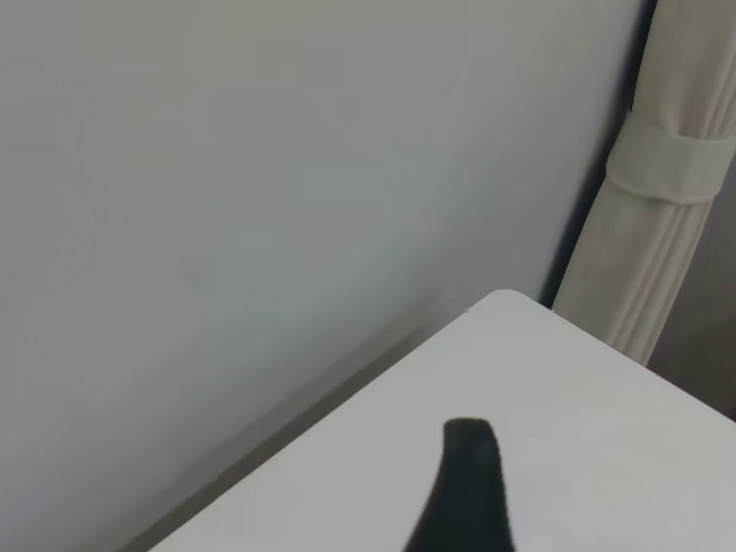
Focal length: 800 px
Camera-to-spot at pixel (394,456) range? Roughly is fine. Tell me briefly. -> 67 cm, roughly.
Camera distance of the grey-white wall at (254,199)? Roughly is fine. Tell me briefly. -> The depth is 58 cm.
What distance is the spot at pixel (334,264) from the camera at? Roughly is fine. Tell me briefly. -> I'd say 71 cm.
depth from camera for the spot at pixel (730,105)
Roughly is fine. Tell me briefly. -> Roughly 103 cm.
